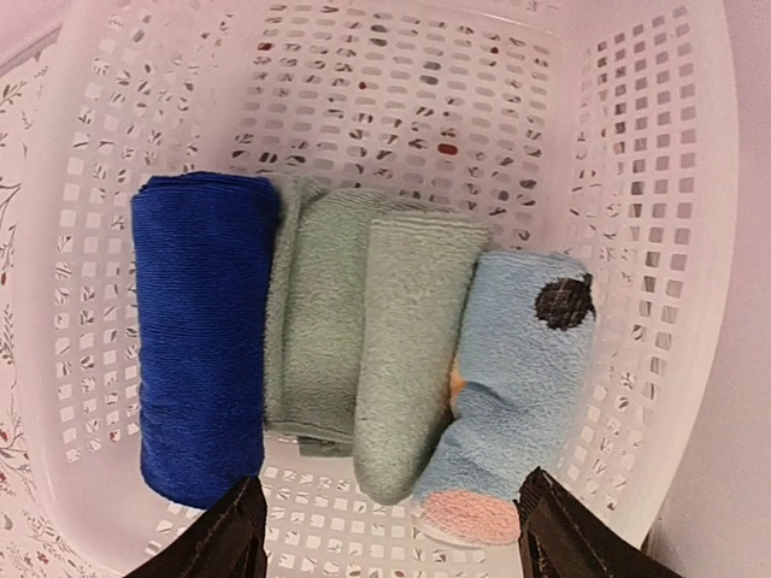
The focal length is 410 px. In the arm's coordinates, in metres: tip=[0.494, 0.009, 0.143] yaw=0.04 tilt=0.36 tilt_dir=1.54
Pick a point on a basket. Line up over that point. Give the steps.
Basket: pixel (569, 121)
Where the gripper would land: (386, 398)
Offset right in the image ≈ 0.111 m
Offset up in the image ≈ 0.138 m
Image right, in the arm's axes = (cos(yaw), sin(yaw)) = (cos(0.04), sin(0.04)) = (0.999, 0.040)
Image up, in the arm's axes = (-sin(yaw), cos(yaw)) = (-0.040, 0.999)
Move = offset right * image right + offset up * image up = 0.111 * (0.999, 0.040) + 0.138 * (-0.040, 0.999) = (0.105, 0.142) m
Goal = tip + move = (0.494, 0.009) + (0.105, 0.142) = (0.599, 0.151) m
Length of the move = sqrt(0.105^2 + 0.142^2) = 0.177 m
Lined up already (within 0.02 m)? 0.177 >= 0.02, so no
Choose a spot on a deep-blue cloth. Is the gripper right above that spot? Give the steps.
Deep-blue cloth: pixel (205, 225)
Where the gripper would land: (386, 398)
Offset right in the image ≈ -0.070 m
Offset up in the image ≈ 0.073 m
Image right, in the arm's axes = (cos(yaw), sin(yaw)) = (cos(0.04), sin(0.04)) = (0.999, 0.040)
Image up, in the arm's axes = (-sin(yaw), cos(yaw)) = (-0.040, 0.999)
Move = offset right * image right + offset up * image up = -0.070 * (0.999, 0.040) + 0.073 * (-0.040, 0.999) = (-0.073, 0.070) m
Goal = tip + move = (0.494, 0.009) + (-0.073, 0.070) = (0.421, 0.079) m
Length of the move = sqrt((-0.073)^2 + 0.070^2) = 0.101 m
Lined up (within 0.02 m)? 0.101 >= 0.02, so no
